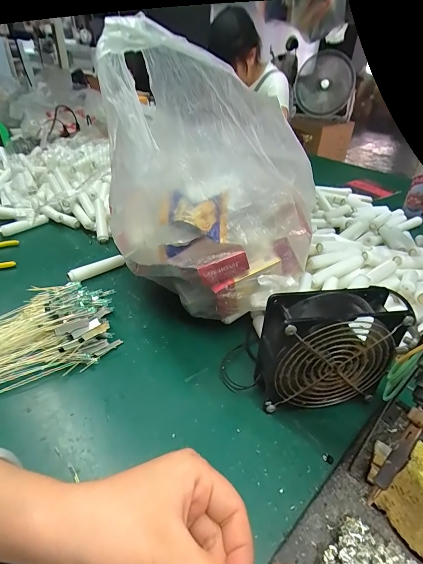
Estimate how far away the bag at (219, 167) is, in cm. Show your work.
Edge pixels: (182, 36), (207, 319)
True size ≈ 30.0 cm
Size in the image = √((207 - 182)² + (319 - 36)²) = 284 px
Focal length ≈ 320 px
Depth = focal length · true size / size in the image = 320 · 30.0 / 284 = 33.8 cm
